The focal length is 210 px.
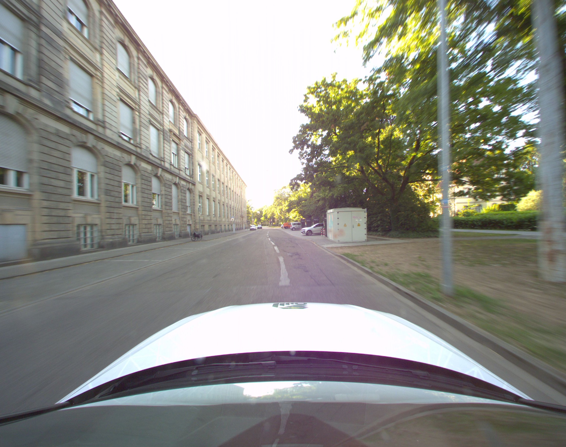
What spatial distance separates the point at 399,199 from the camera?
18776 millimetres

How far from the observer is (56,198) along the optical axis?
32.5 feet

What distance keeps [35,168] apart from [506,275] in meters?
17.0

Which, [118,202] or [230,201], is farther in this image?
[230,201]

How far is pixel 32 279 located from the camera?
642 cm

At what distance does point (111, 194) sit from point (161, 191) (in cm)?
652

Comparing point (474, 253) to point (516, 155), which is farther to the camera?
point (516, 155)

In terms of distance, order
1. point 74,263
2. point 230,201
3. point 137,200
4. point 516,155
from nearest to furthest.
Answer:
1. point 74,263
2. point 516,155
3. point 137,200
4. point 230,201

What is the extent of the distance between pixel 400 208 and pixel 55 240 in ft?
70.7

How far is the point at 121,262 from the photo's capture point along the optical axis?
9.38 metres

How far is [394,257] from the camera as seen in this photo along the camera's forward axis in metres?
8.06

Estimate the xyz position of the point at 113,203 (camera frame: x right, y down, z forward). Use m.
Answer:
(-11.05, -1.16, 13.48)

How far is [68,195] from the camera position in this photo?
10.5 m

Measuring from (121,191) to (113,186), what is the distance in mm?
624

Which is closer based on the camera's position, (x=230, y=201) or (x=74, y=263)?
(x=74, y=263)

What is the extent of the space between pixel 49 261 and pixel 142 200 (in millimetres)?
8175

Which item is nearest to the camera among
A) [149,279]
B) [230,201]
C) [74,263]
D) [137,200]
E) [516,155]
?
[149,279]

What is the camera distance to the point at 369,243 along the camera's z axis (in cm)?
1299

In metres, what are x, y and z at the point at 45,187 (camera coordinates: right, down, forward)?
(-10.80, -1.55, 9.47)

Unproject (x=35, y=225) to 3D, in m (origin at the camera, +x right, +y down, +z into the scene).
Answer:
(-10.94, 0.14, 9.23)

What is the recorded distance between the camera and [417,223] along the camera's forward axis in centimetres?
1623

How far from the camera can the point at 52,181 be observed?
32.2 feet

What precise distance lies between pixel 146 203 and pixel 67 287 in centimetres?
1283
